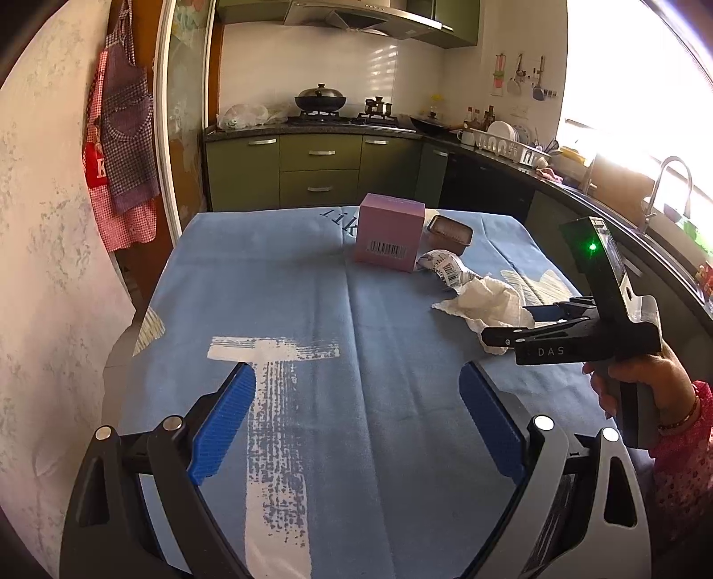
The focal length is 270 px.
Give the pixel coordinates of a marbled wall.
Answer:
[57, 266]

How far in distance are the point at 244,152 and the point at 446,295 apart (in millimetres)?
1354

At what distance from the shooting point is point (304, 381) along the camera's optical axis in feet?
0.677

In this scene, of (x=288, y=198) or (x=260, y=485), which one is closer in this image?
(x=260, y=485)

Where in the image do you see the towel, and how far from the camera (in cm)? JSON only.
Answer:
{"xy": [486, 307], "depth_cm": 26.2}

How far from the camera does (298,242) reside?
360mm

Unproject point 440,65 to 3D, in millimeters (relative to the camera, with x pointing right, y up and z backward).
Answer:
(710, 1854, -1562)

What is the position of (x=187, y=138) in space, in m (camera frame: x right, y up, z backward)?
(-0.716, 0.670, -0.886)

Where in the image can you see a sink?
(651, 202)

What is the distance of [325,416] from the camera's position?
184mm

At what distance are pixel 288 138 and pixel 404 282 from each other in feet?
4.249

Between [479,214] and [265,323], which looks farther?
[479,214]

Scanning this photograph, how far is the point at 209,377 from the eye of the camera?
0.196 m

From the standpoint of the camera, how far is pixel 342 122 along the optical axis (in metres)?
1.380

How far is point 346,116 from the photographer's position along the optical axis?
1.639 metres

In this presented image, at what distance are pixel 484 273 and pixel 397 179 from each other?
4.589 ft

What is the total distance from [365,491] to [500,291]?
0.228 meters

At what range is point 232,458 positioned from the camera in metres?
0.148

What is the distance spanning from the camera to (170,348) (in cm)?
21.2
